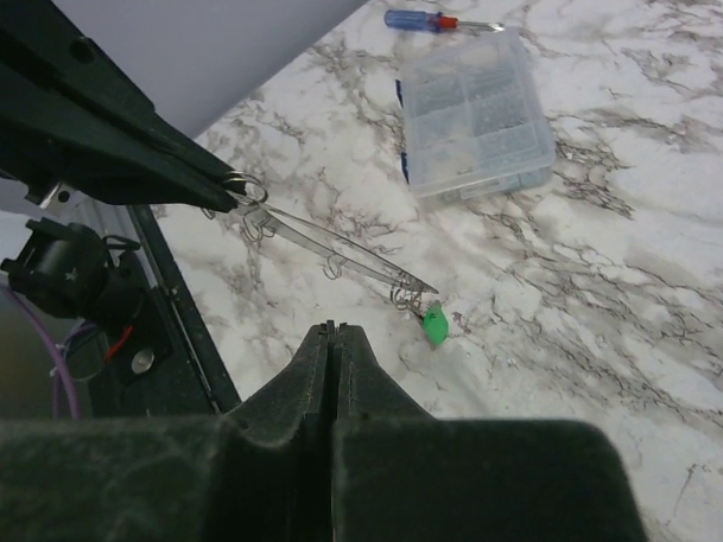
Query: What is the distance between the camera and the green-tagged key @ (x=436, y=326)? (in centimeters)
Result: 36.8
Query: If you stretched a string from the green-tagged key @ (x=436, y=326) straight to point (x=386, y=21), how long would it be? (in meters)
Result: 0.500
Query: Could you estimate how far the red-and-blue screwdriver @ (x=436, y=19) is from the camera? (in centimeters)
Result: 61.2
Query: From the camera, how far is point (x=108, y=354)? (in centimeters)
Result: 54.0
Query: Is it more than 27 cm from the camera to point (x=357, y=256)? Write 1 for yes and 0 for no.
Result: 1
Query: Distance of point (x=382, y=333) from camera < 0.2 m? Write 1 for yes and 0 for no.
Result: 0
